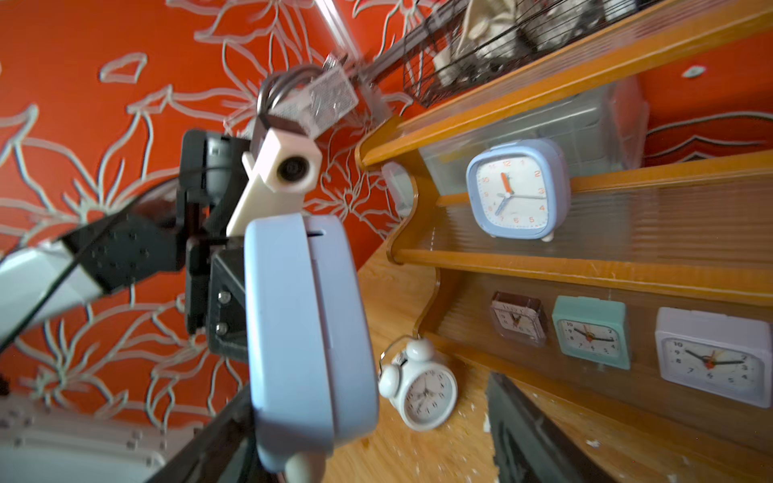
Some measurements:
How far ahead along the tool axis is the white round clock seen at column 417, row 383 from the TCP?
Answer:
162 mm
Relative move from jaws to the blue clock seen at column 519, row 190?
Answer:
right: 141 mm, up: 4 mm, forward: 203 mm
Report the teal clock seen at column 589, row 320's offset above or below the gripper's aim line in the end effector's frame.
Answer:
down: 107 mm
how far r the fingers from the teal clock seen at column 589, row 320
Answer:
281 mm
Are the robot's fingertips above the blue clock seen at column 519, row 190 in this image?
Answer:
no
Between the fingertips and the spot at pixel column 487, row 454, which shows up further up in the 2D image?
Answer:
the fingertips
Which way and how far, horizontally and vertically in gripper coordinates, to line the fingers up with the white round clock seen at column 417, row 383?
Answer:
right: 47 mm, down: 215 mm
